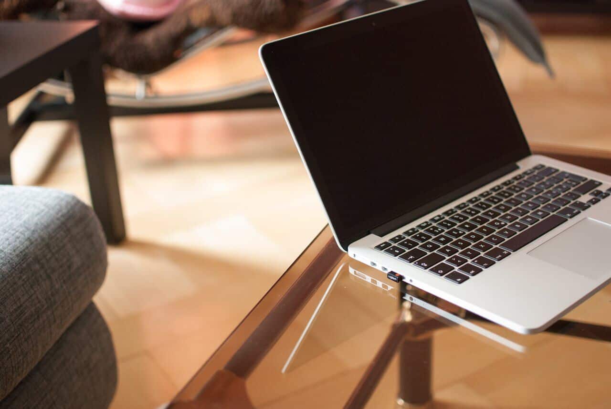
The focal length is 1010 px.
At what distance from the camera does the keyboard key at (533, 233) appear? It's 118 cm away.
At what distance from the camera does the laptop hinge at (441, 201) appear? It's 125 cm away.
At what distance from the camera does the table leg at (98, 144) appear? It's 217 cm away.
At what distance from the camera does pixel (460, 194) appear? It's 127 cm away.
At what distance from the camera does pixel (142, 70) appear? It's 264 cm away.
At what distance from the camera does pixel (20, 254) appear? It's 137 cm away.
